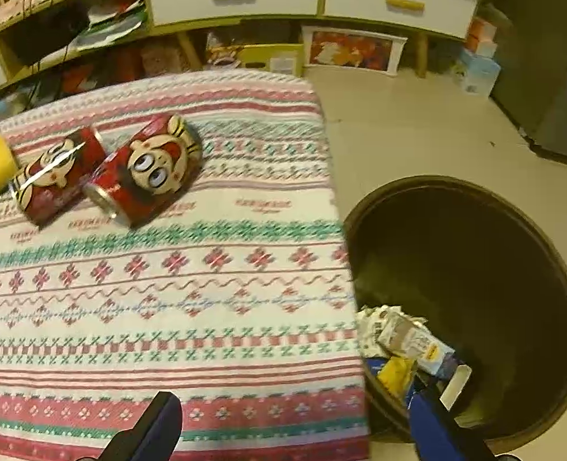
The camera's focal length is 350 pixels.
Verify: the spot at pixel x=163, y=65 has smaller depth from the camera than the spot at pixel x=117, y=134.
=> no
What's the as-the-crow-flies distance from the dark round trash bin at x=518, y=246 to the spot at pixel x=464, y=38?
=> 0.964 m
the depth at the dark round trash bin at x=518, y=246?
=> 0.307 m
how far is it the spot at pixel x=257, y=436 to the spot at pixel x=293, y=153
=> 0.223 m
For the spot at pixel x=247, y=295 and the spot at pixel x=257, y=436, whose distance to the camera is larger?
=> the spot at pixel x=247, y=295
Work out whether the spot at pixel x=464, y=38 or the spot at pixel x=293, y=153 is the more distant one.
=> the spot at pixel x=464, y=38
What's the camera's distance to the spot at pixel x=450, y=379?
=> 0.388 m
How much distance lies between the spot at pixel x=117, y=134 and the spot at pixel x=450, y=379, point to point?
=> 0.494 m
